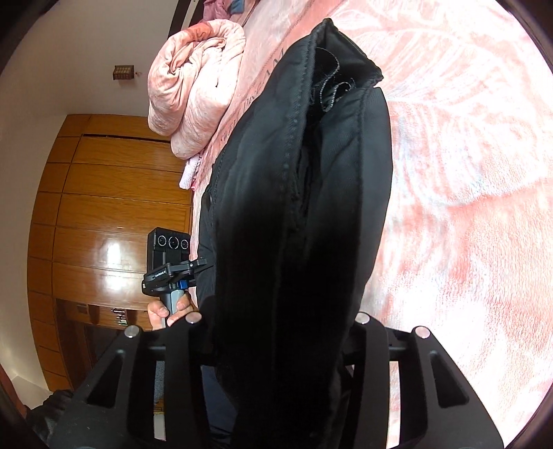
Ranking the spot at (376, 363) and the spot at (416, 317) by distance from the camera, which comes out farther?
the spot at (416, 317)

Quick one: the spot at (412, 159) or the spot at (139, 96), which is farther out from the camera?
the spot at (139, 96)

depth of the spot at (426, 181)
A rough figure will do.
103mm

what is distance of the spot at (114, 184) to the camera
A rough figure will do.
1838mm

